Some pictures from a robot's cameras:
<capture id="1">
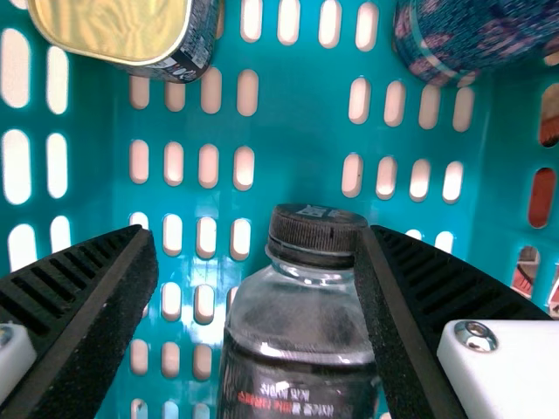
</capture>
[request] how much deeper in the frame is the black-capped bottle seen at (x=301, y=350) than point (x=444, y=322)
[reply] ~41 millimetres.
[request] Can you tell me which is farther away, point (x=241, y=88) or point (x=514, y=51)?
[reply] Point (x=241, y=88).
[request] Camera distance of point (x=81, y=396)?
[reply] ~72 millimetres.
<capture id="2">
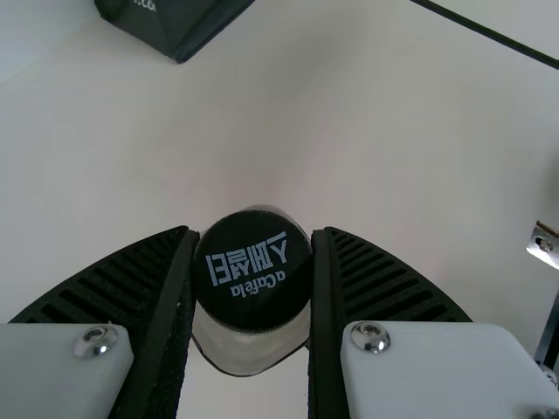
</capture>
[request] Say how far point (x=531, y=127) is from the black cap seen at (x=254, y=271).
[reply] ~429 millimetres.
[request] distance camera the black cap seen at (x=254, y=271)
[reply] ~107 millimetres.
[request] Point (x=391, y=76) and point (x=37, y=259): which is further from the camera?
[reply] Point (x=391, y=76).
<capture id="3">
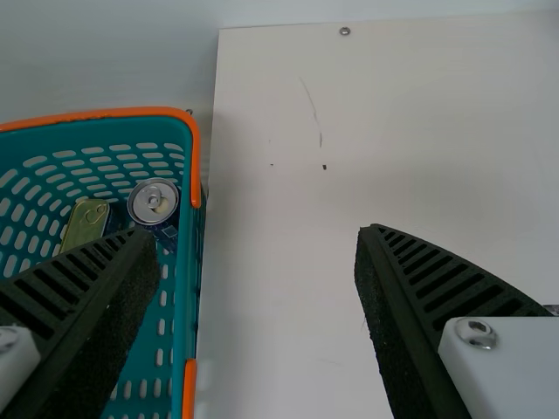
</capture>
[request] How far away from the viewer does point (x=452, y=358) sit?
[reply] ~65 millimetres.
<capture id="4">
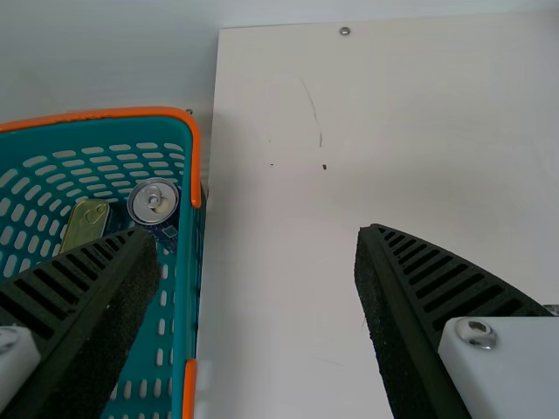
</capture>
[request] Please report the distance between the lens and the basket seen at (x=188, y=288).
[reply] ~273 millimetres.
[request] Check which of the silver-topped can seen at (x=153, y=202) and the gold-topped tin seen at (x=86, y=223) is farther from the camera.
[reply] The gold-topped tin.
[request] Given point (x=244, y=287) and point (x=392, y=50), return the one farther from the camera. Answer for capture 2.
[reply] Point (x=392, y=50).
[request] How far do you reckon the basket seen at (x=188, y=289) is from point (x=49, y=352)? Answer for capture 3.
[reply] ~211 millimetres.
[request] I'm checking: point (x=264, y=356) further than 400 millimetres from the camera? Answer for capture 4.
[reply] Nope.
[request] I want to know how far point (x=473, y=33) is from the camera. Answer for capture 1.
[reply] ~113 millimetres.
